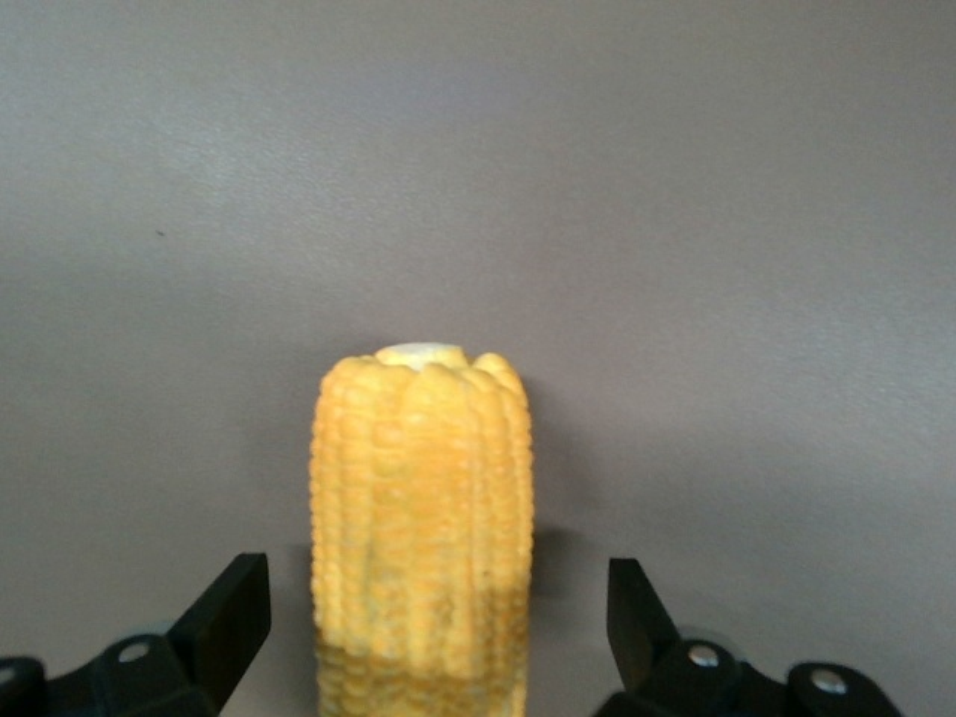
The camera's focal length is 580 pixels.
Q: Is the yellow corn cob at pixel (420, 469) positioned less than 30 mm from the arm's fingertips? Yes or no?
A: no
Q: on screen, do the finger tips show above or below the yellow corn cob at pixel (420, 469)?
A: below
